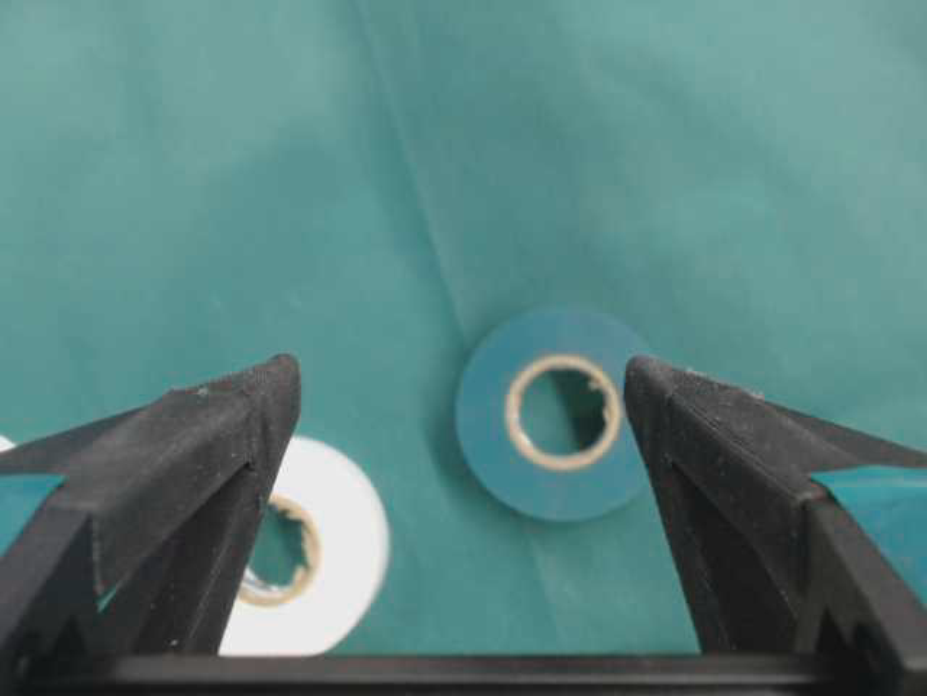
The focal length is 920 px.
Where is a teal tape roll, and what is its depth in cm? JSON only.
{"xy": [590, 482], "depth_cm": 31.1}
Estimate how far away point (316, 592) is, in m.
0.317
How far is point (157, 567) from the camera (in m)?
0.129
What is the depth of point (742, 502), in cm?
11.5
